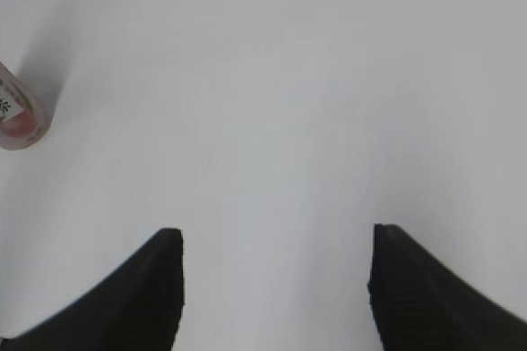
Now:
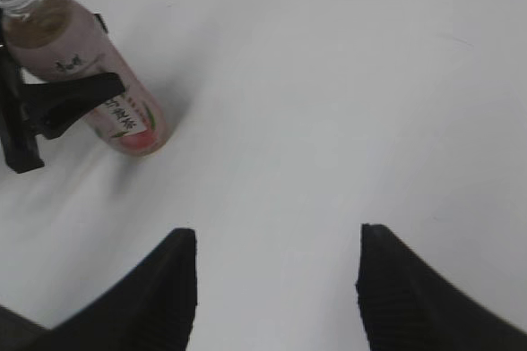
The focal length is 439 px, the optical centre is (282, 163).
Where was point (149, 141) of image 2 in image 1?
[31, 125]
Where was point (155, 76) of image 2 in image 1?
[21, 64]
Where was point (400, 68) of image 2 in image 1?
[256, 6]
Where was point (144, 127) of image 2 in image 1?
[20, 108]
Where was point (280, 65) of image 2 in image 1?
[146, 27]
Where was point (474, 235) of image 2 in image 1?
[348, 125]
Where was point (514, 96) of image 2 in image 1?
[355, 7]
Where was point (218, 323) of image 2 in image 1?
hidden
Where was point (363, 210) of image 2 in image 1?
[252, 132]
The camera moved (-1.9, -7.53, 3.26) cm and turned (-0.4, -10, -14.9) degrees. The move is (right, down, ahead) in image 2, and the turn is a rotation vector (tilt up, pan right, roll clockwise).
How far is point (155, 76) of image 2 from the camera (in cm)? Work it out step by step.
Match in image 1: (21, 64)
Lens distortion: small
Corrected for the turn = (21, 64) rotated by (0.4, 10, 14.9) degrees = (146, 19)
Shift in y = 19 - 76 = -57 px
Pixels from centre = 19 - 163 = -144 px
Depth = (focal length · move down - pixels from centre · move ahead) / shift = (439 · (-7.53) - (-144) · 3.26) / (-57) = (-3305.67 - (-469.44)) / (-57) = -2836.23 / (-57) = 49.8 cm
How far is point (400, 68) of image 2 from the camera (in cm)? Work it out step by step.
Match in image 1: (256, 6)
Lens distortion: small
Corrected for the turn = (256, 6) rotated by (0.4, 10, 14.9) degrees = (375, 9)
Shift in y = 9 - 68 = -59 px
Pixels from centre = 9 - 163 = -154 px
Depth = (focal length · move down - pixels from centre · move ahead) / shift = (439 · (-7.53) - (-154) · 3.26) / (-59) = (-3305.67 - (-502.04)) / (-59) = -2803.63 / (-59) = 47.5 cm
